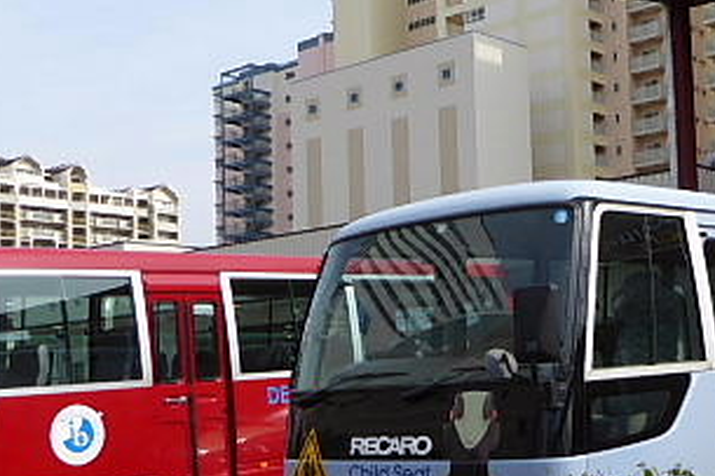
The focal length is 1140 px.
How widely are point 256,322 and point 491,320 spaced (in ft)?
17.1

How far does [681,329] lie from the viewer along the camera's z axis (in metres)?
6.28

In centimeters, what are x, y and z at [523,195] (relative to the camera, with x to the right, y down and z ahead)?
(90, -23, 611)

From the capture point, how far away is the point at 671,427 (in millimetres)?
6018

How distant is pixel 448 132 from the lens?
77.9 meters

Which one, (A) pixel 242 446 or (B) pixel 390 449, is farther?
(A) pixel 242 446

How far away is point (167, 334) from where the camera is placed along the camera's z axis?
10.1 m

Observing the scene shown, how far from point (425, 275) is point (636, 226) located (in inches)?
47.0

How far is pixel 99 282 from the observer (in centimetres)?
970

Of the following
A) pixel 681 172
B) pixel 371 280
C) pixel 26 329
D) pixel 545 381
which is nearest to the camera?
pixel 545 381

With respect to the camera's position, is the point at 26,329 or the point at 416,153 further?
the point at 416,153

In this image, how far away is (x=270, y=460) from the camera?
10537 mm

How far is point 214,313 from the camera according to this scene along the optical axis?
10479 millimetres

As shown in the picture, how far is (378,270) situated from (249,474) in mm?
4393

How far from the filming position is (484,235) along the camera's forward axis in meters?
6.21

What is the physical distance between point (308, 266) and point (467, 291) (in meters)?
5.65

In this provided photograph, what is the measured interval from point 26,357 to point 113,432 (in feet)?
3.19

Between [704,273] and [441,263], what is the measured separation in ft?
5.22

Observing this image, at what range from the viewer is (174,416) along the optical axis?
994cm

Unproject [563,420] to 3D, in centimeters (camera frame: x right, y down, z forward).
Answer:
(101, 90, 550)

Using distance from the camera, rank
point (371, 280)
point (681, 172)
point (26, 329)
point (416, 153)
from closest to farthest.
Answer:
point (371, 280) → point (26, 329) → point (681, 172) → point (416, 153)

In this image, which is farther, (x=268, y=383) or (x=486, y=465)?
(x=268, y=383)

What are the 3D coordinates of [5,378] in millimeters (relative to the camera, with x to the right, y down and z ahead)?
(-2708, 1095, 8955)
